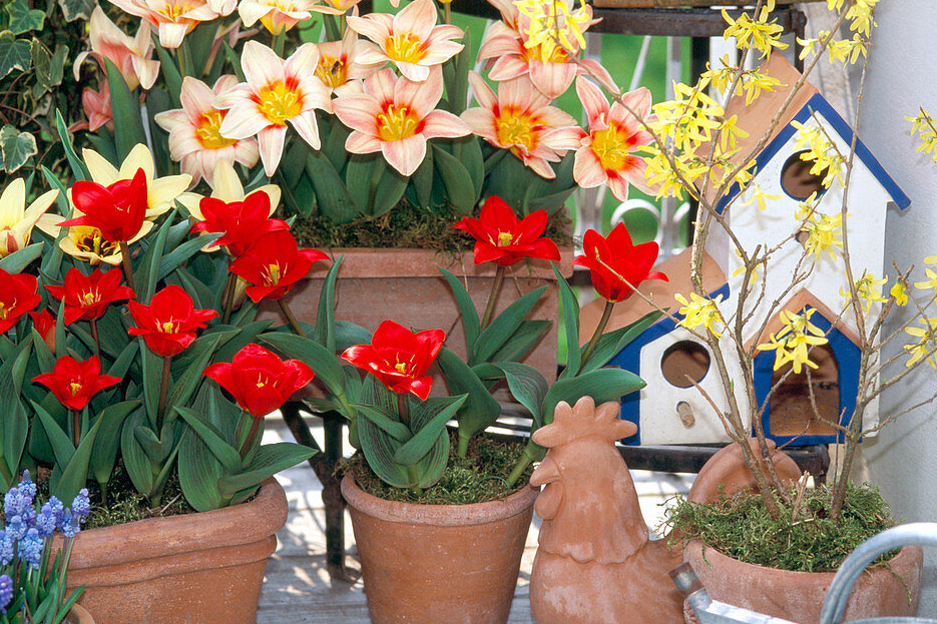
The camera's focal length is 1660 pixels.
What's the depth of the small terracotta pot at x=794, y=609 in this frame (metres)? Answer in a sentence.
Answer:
From the viewpoint of this photo, the small terracotta pot at x=794, y=609 is 1.33 metres away.
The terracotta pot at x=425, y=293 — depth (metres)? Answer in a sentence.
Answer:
Relative to the camera, the terracotta pot at x=425, y=293 sits at a depth of 1.60 metres.
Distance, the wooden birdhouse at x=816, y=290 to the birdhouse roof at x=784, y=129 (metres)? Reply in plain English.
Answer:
Straight-line distance, the wooden birdhouse at x=816, y=290 to the birdhouse roof at x=784, y=129: 0.16 metres.
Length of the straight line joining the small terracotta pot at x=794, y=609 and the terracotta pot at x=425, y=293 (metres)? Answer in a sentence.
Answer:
The small terracotta pot at x=794, y=609 and the terracotta pot at x=425, y=293 are 0.47 metres apart.
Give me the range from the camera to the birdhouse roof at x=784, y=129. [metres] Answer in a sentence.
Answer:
The distance between the lens and the birdhouse roof at x=784, y=129 is 1.56 metres.
